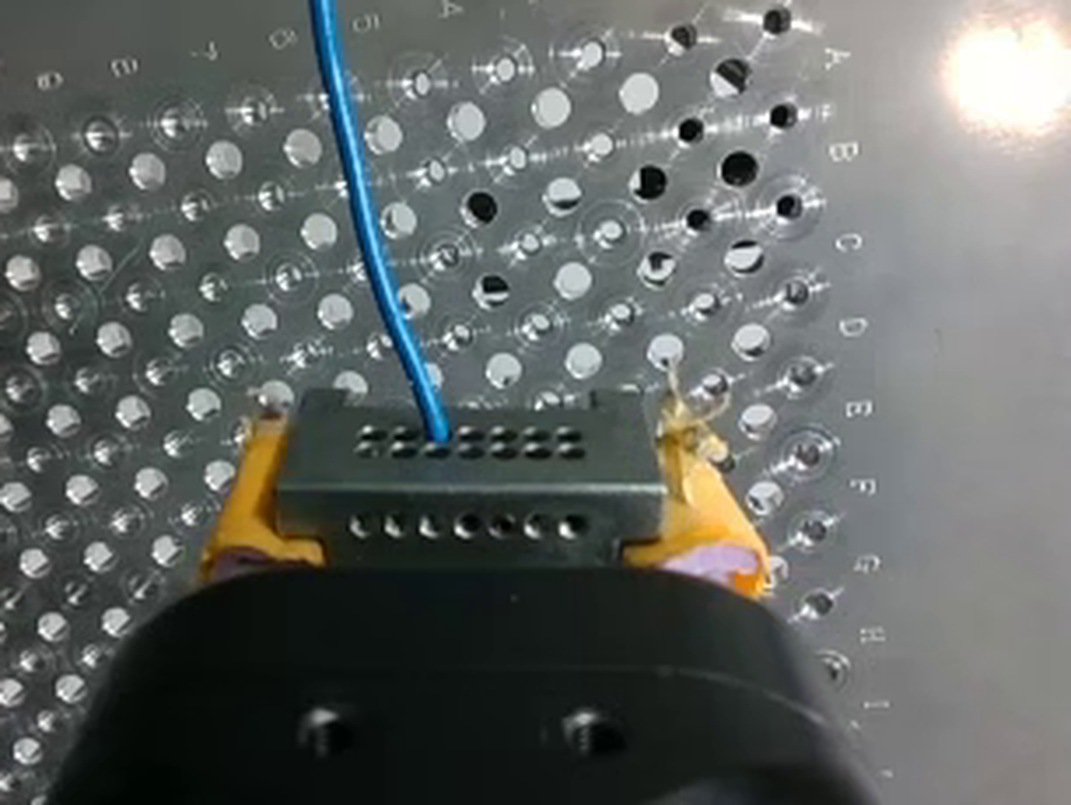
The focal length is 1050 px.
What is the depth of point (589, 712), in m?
0.075
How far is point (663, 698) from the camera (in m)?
0.076
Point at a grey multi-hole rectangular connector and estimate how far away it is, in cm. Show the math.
Pixel: (537, 491)
Edges: (281, 479), (659, 479)
Span in pixels = 659 - 281 = 378 px
Physical span ≈ 4.2 cm
Distance = focal length * physical span / span in pixels = 1050 * 4.2 / 378 = 11.7 cm
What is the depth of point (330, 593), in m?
0.086
